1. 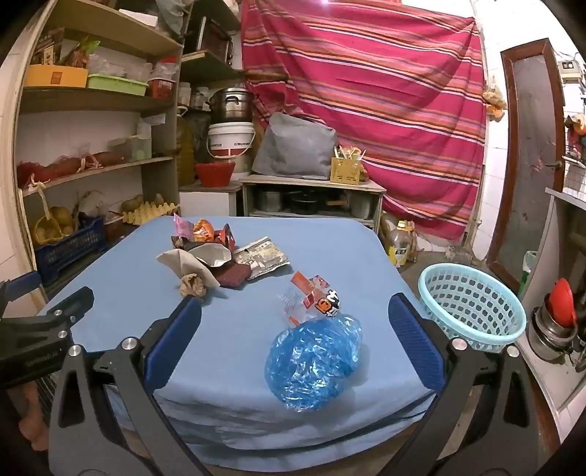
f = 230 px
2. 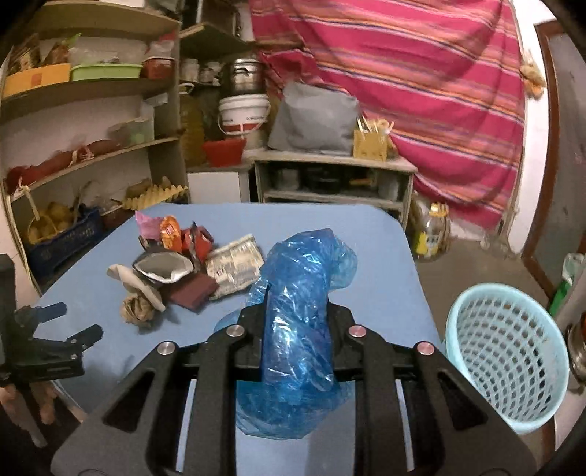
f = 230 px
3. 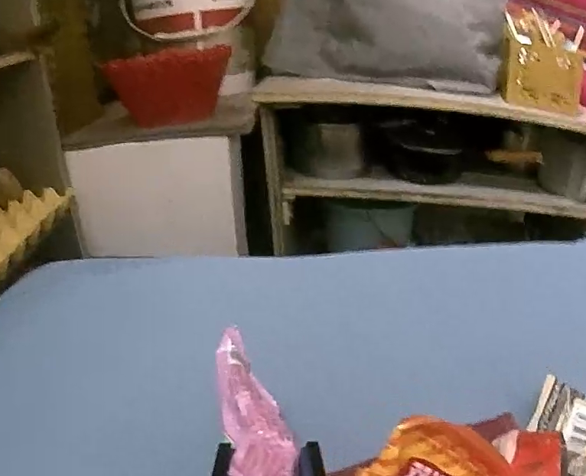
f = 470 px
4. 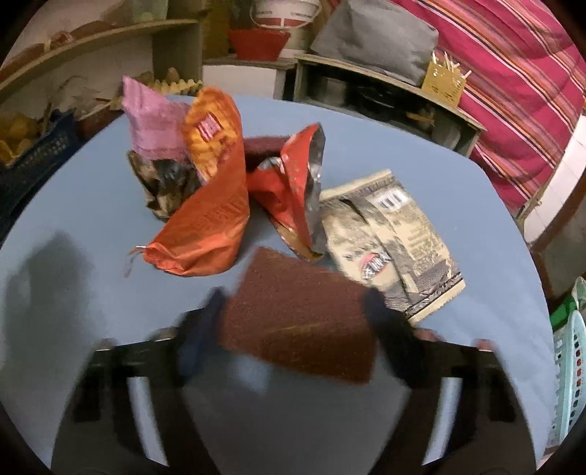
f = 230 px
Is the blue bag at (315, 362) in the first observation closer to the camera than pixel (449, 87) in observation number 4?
yes
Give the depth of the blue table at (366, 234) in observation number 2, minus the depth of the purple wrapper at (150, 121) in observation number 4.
0.351 metres
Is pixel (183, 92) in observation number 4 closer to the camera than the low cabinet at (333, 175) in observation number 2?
yes
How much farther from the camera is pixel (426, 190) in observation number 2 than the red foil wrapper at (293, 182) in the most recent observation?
1.113 metres
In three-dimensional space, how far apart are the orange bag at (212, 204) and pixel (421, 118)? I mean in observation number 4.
0.969 metres
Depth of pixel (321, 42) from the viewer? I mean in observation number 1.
1.094 metres
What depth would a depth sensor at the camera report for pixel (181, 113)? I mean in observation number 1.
1.113 metres
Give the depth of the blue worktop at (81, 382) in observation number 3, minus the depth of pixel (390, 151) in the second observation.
-0.754 metres
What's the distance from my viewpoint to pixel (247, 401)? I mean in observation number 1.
0.188 metres
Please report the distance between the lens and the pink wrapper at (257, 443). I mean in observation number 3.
0.109 metres
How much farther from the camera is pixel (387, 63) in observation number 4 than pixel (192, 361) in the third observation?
0.335 metres
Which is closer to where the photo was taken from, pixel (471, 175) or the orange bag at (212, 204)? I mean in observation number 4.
the orange bag at (212, 204)
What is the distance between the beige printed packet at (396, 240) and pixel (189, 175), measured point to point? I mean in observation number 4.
0.144 metres
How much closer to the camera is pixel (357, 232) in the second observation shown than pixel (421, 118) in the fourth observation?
0.294 metres
